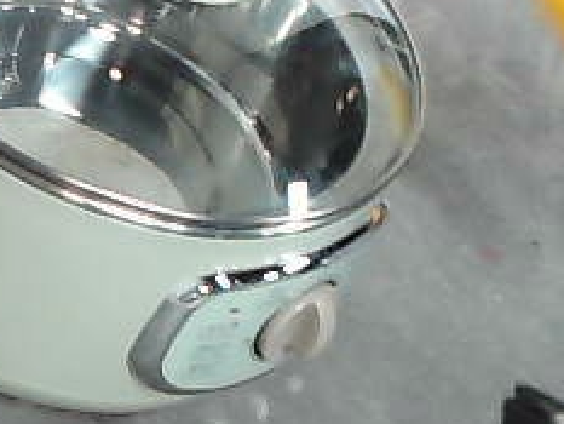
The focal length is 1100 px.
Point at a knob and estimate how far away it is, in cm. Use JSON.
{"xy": [298, 328], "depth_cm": 41.6}
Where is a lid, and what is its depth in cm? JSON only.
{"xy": [122, 18], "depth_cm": 50.8}
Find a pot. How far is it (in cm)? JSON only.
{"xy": [105, 122], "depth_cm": 55.3}
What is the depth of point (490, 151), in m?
0.690
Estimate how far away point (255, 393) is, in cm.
50.3
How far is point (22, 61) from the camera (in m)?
0.532
